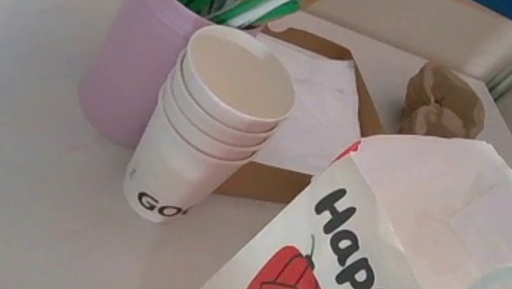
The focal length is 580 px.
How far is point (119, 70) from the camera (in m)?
0.468
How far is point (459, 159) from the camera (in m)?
0.295
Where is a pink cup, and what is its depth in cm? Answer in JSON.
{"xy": [153, 28], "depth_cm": 43.4}
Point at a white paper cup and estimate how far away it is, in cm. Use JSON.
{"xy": [237, 80], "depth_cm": 39.6}
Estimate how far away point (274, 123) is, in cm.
39.7
